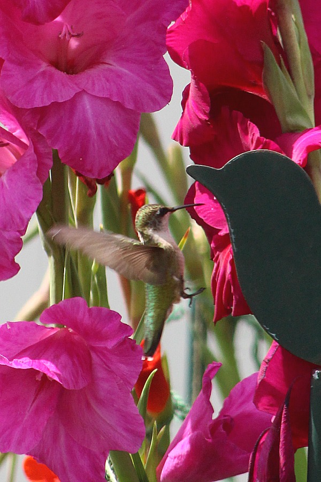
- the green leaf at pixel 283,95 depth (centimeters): 39
